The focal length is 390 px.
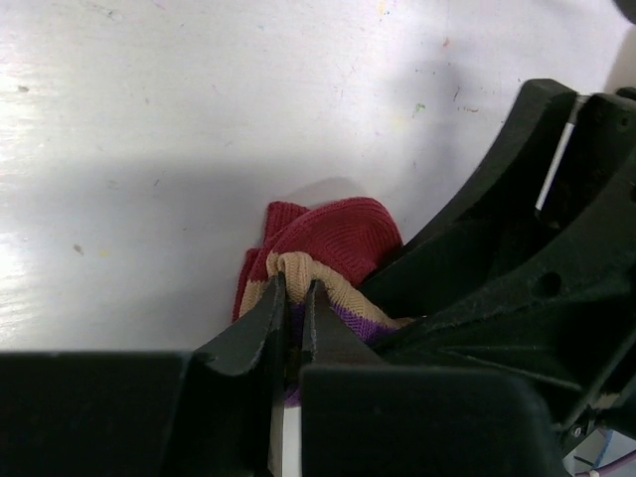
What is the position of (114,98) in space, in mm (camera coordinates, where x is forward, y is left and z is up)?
(129, 67, 47)

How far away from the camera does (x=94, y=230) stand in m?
0.132

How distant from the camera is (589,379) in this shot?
120 mm

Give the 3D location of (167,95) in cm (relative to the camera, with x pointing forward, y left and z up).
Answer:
(13.7, 5.3, 5.2)

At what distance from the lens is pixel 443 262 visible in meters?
0.161

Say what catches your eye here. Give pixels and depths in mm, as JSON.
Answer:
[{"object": "red bulge", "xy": [334, 238], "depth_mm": 164}]

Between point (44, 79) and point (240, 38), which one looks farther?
point (240, 38)

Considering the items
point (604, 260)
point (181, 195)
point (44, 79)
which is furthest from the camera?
point (181, 195)

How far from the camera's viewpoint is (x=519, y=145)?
136mm

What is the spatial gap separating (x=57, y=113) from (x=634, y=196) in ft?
0.537

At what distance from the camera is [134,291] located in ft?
0.467

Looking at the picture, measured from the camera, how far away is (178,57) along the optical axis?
0.450 ft

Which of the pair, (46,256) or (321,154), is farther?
(321,154)

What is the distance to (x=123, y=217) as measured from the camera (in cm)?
13.6

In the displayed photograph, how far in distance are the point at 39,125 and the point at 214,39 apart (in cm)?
6.6

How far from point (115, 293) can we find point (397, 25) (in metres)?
0.174

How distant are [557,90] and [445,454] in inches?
5.45

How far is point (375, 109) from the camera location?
0.189 meters
